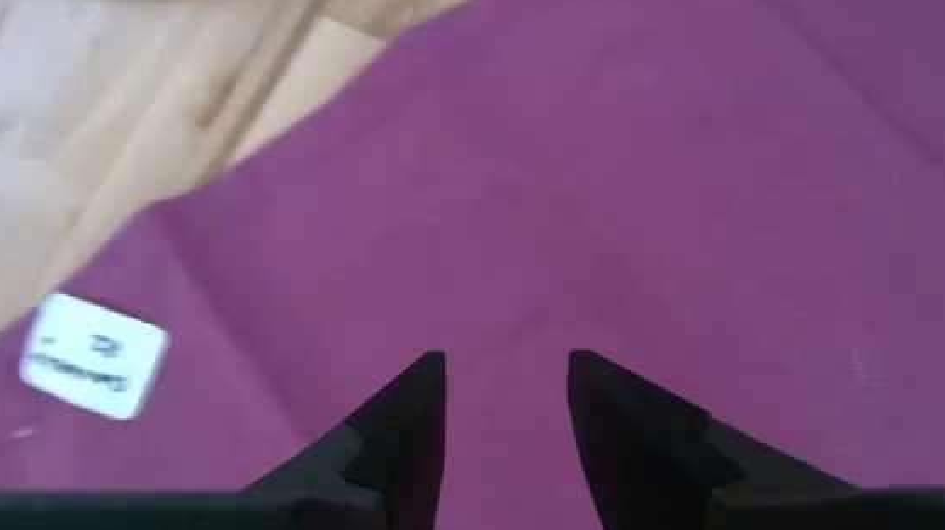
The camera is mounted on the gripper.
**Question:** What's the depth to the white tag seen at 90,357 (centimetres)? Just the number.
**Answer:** 20.2

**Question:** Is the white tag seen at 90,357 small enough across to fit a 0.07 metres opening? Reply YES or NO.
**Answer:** YES

